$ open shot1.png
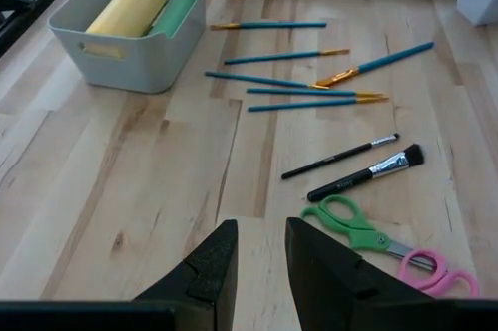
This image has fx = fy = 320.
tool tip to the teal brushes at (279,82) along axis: 32.4 cm
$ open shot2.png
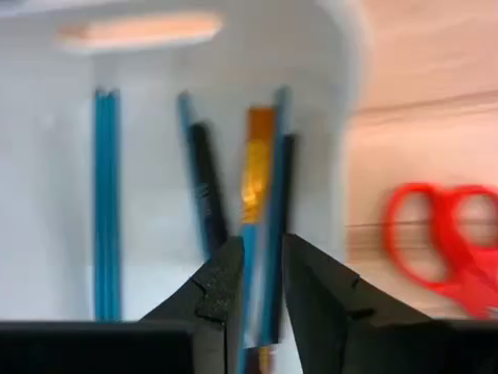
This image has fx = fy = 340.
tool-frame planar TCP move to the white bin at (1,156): 11.6 cm left, then 1.8 cm up
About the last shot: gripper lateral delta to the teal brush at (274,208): 1.1 cm right
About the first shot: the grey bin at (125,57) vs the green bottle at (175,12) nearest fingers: The grey bin
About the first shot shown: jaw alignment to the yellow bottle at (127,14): 13.5 cm left, then 10.5 cm up
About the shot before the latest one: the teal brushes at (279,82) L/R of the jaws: Right
